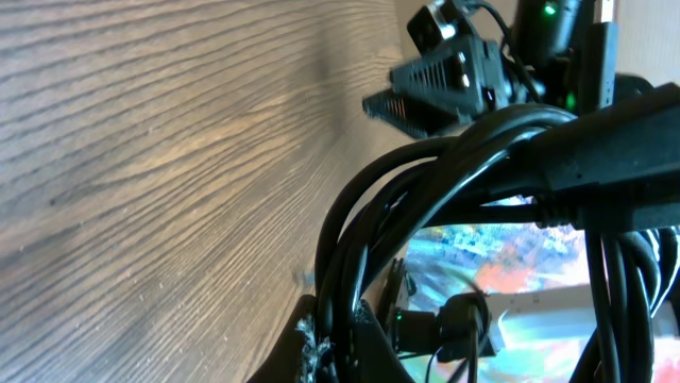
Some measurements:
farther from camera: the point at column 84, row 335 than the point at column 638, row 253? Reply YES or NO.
YES
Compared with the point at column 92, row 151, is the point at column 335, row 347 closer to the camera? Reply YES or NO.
YES
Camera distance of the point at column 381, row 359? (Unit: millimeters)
61 millimetres
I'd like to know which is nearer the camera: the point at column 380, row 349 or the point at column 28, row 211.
the point at column 380, row 349
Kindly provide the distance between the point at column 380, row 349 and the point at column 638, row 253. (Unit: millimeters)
85 millimetres
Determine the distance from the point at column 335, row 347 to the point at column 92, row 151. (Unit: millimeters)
153 millimetres
